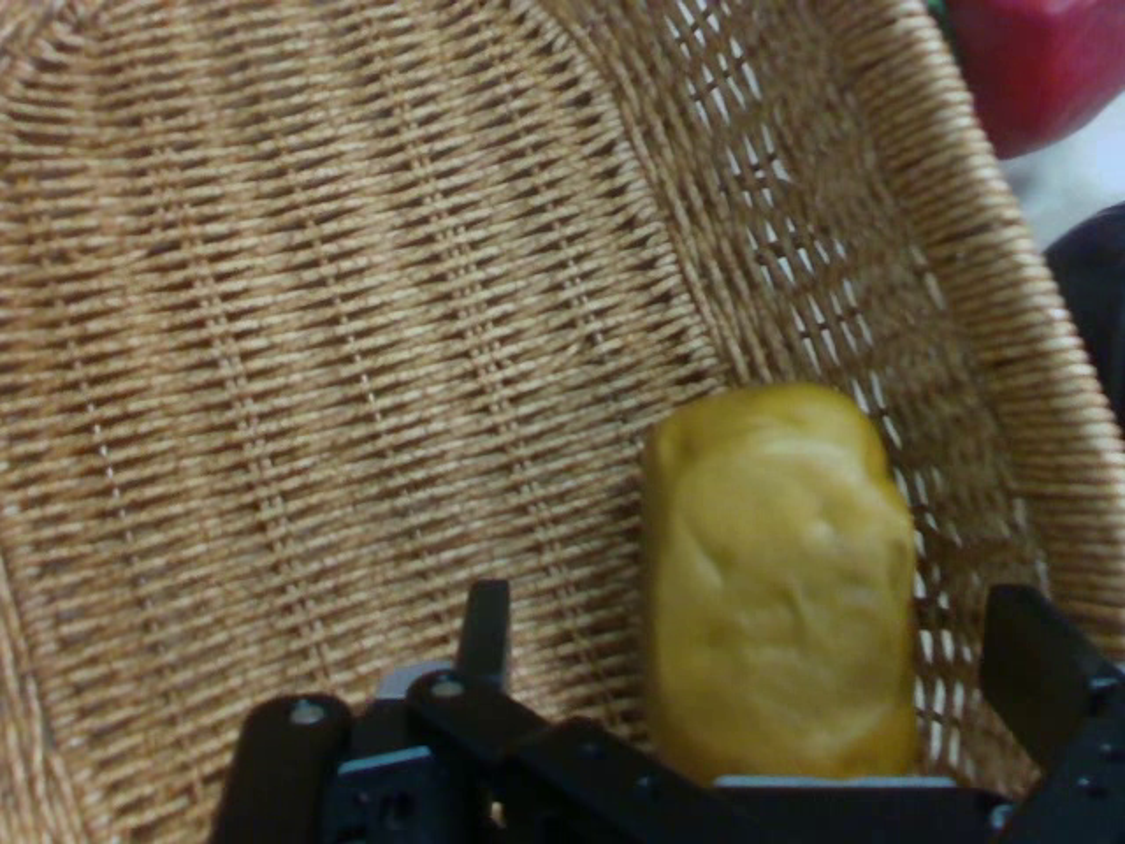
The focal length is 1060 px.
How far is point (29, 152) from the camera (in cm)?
26.3
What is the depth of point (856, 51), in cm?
21.7
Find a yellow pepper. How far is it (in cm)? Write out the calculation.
Location: (784, 572)
Edges: (644, 587), (912, 579)
Apparent size = √((912 − 644)² + (587 − 579)²) = 268 px
Physical size ≈ 5.1 cm
Depth = focal length × physical size ÷ apparent size = 1060 × 5.1 ÷ 268 = 20.2 cm
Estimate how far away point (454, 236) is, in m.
0.265
